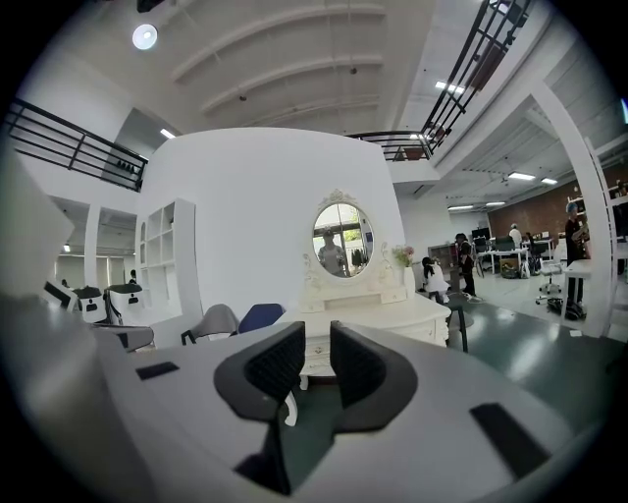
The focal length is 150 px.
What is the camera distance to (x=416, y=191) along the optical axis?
11.358 ft

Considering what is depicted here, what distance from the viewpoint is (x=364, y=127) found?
3344mm

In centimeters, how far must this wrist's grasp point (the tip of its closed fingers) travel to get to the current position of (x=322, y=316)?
85.0

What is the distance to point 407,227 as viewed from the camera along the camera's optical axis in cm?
365.3

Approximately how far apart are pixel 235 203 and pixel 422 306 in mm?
1674

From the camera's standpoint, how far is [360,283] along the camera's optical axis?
104.5 centimetres

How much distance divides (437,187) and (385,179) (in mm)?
3324

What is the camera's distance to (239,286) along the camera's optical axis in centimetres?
122.6

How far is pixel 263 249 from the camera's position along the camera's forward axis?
120.8 centimetres

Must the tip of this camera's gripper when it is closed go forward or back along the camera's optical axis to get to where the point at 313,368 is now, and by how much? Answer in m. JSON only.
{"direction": "forward", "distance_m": 0.551}

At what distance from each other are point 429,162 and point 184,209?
14.632 feet

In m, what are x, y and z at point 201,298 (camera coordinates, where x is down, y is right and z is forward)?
(0.489, -1.208, 1.287)

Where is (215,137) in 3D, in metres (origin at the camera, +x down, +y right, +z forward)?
(-1.466, -1.305, 1.400)

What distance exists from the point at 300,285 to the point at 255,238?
0.559m

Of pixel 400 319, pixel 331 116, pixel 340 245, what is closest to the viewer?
pixel 400 319

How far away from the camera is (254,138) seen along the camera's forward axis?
1.298 meters

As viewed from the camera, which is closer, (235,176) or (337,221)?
(337,221)

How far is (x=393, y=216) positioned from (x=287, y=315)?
1.082 meters

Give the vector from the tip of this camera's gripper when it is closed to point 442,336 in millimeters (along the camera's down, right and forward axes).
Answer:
(389, 655, 466)

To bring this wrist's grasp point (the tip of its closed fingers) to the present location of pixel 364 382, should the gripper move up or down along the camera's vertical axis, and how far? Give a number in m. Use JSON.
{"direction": "down", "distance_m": 0.021}

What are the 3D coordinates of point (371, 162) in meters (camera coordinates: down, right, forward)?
(-0.759, 0.462, 1.119)

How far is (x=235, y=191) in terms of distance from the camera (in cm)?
128.1

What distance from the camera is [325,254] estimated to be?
1125mm

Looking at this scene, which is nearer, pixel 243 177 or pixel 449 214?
pixel 243 177

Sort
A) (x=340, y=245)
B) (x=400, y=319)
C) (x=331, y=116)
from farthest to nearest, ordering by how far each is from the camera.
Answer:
(x=331, y=116), (x=340, y=245), (x=400, y=319)

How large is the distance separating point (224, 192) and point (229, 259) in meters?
0.691

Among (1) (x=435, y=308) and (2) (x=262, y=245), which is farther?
(2) (x=262, y=245)
